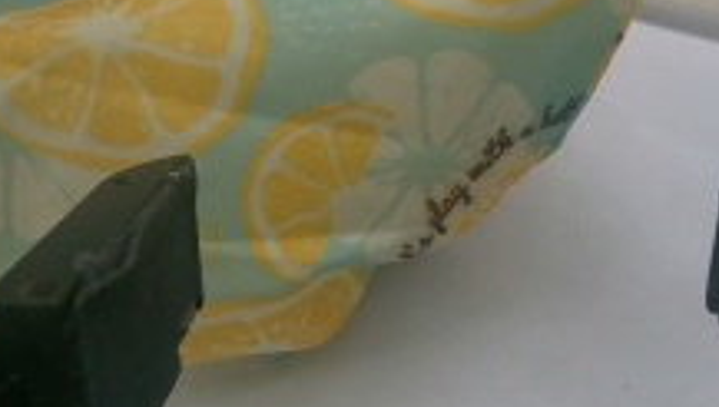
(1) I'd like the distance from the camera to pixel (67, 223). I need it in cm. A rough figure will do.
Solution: 8
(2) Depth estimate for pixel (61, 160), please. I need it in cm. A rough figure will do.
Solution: 12
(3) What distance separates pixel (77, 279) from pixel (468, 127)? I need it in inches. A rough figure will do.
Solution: 3
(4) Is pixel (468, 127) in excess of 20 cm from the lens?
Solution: No
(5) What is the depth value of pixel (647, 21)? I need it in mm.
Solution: 240
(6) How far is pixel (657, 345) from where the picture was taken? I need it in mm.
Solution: 181
